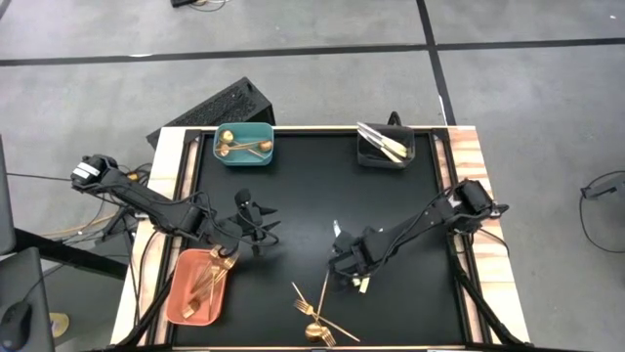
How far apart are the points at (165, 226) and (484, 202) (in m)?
0.82
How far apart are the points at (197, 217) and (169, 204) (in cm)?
7.0
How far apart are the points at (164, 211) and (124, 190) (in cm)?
9.5
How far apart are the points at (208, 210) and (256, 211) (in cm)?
11.3
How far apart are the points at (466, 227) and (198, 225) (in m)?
0.72
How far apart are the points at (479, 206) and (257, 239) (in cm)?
53.2
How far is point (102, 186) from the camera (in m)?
0.67
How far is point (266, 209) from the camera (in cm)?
86.1
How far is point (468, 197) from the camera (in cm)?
67.5
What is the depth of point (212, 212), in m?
0.75
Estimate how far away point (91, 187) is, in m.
0.68
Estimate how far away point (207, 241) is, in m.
0.76
